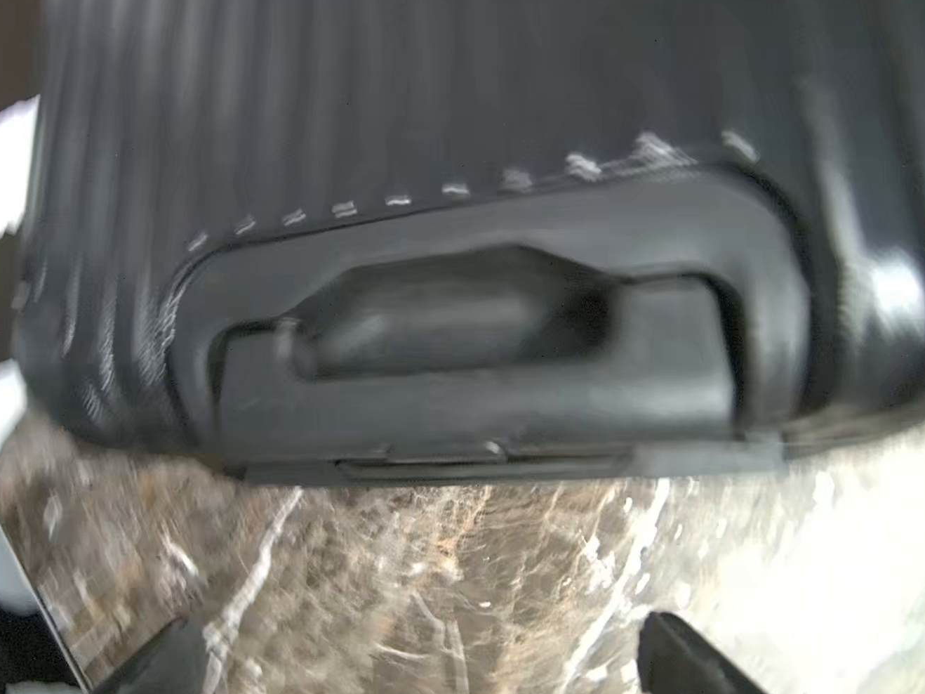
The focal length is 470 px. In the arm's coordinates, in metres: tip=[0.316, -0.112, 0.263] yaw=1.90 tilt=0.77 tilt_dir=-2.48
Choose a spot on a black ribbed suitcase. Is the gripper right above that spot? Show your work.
Black ribbed suitcase: at (446, 220)
Where the gripper would land: (534, 539)
Error right in the picture ≈ 0.000 m
Error up in the picture ≈ 0.102 m
Picture right, in the arm's axes = (cos(yaw), sin(yaw)) = (cos(1.90), sin(1.90)) = (-0.323, 0.946)
Picture up, in the arm's axes = (-sin(yaw), cos(yaw)) = (-0.946, -0.323)
Move = error right × picture right + error up × picture up = 0.000 × (-0.323, 0.946) + 0.102 × (-0.946, -0.323) = (-0.096, -0.033) m
Goal = tip + move = (0.316, -0.112) + (-0.096, -0.033) = (0.220, -0.145) m
Distance to move = √((-0.096)² + (-0.033)²) = 0.102 m
Lined up (within 0.02 m)? 0.102 ≥ 0.02, so no
